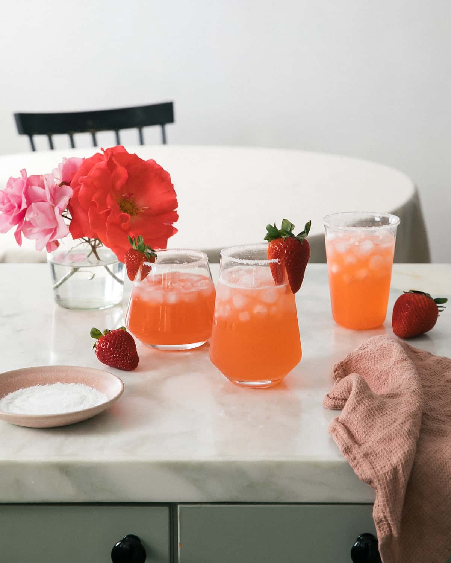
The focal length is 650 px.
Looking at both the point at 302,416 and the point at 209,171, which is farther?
the point at 209,171

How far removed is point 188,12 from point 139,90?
0.46m

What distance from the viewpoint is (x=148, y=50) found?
130 inches

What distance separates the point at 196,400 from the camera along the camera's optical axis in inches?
28.4

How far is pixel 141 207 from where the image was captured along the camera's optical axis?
875mm

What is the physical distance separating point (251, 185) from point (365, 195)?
1.05ft

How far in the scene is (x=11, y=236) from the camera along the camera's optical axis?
1.45 m

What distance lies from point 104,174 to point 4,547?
45 centimetres

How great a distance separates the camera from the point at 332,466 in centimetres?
61

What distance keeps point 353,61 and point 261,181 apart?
69.9 inches

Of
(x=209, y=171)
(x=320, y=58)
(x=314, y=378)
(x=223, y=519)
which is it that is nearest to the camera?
(x=223, y=519)

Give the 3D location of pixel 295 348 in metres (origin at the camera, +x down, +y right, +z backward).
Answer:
(0.08, 0.08, -0.75)

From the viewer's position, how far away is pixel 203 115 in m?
3.44

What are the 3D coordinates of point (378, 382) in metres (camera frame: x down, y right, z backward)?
(0.11, 0.17, -0.73)

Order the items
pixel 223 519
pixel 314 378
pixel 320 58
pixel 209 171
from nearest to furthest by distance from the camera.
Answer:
pixel 223 519
pixel 314 378
pixel 209 171
pixel 320 58

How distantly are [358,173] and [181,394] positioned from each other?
1.33 m

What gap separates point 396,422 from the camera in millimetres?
610

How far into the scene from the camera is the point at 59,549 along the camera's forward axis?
2.16 feet

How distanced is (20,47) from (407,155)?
2.12 meters

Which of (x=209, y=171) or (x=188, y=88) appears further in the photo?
(x=188, y=88)

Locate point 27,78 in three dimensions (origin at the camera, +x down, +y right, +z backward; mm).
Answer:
(-1068, -1042, -3408)

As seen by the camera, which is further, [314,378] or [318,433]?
[314,378]

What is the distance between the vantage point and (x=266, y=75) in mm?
3352
